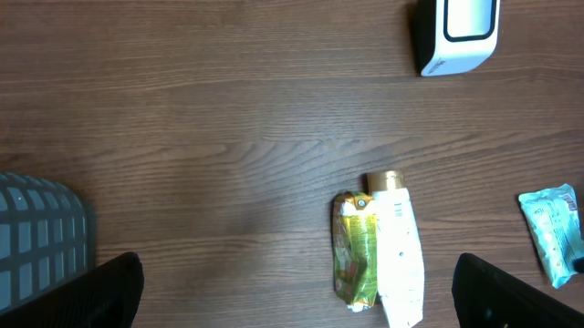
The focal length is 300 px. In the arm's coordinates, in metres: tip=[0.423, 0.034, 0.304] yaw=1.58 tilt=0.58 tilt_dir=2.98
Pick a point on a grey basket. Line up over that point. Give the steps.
Grey basket: at (47, 231)
Going straight down, the gripper lands at: (266, 215)
Gap right in the image: about -0.211 m
Gap up in the image: about -0.013 m
Image right, in the arm's axes = (cos(yaw), sin(yaw)) = (cos(1.58), sin(1.58)) = (-0.009, 1.000)
Image up, in the arm's axes = (-sin(yaw), cos(yaw)) = (-1.000, -0.009)
Move = gap right * image right + gap up * image up = -0.211 * (-0.009, 1.000) + (-0.013) * (-1.000, -0.009) = (0.015, -0.211) m
Target = tip + move = (0.423, 0.034) + (0.015, -0.211) = (0.438, -0.177) m
Distance to move = sqrt(0.015^2 + (-0.211)^2) = 0.212 m
Already lined up (within 0.02 m)? 0.212 >= 0.02, so no
